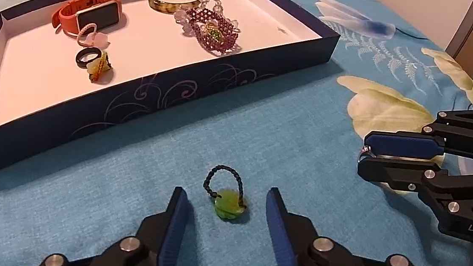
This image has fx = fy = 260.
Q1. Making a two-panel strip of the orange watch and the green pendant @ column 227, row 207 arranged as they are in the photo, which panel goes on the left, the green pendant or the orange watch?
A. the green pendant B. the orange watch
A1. B.

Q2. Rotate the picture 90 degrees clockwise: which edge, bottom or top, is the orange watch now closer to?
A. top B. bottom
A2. A.

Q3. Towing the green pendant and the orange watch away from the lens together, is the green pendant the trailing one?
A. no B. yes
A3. B.

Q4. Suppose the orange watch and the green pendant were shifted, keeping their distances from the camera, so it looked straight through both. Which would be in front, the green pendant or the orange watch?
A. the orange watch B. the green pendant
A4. B.

